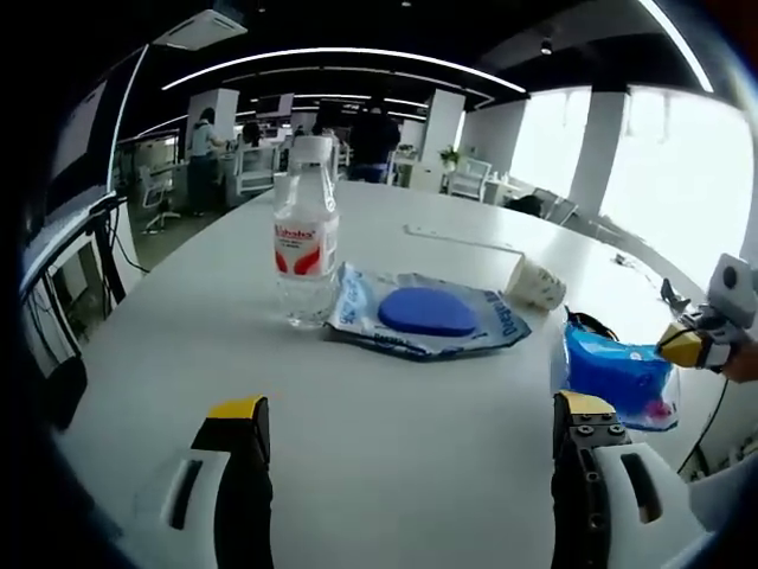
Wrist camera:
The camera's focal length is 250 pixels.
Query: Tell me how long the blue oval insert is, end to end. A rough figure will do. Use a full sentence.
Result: The maximum extent of the blue oval insert is roughly 11 centimeters.
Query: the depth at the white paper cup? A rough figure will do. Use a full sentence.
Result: Along the camera's viewing axis, the white paper cup is 32 centimeters out.
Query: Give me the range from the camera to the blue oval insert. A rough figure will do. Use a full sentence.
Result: The camera's distance to the blue oval insert comes out to 27 centimeters.
